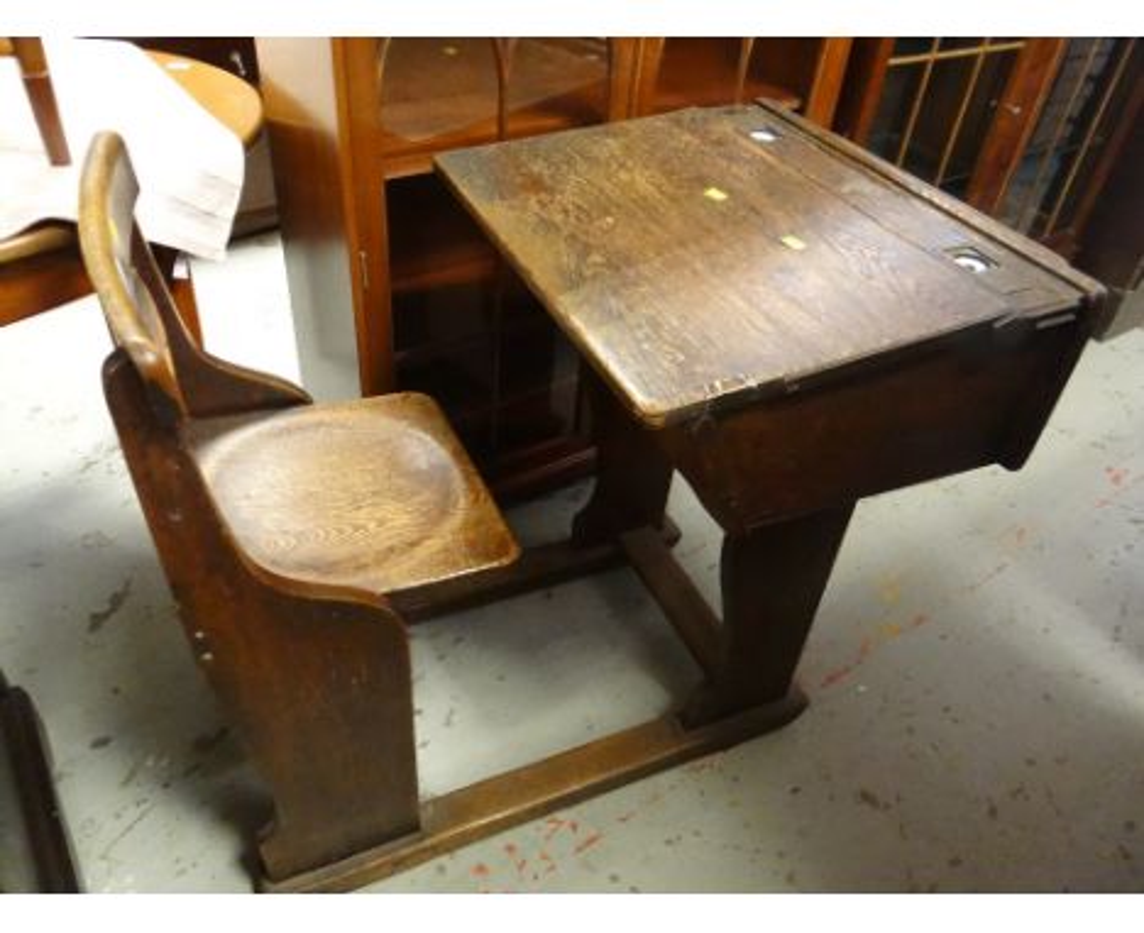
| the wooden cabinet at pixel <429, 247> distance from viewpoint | 1666 millimeters |
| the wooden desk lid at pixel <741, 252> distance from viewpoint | 1278 millimeters |
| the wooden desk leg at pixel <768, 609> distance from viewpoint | 1450 millimeters |
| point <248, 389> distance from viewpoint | 1420 millimeters |
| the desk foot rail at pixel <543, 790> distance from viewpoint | 1491 millimeters |
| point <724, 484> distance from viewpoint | 1162 millimeters |
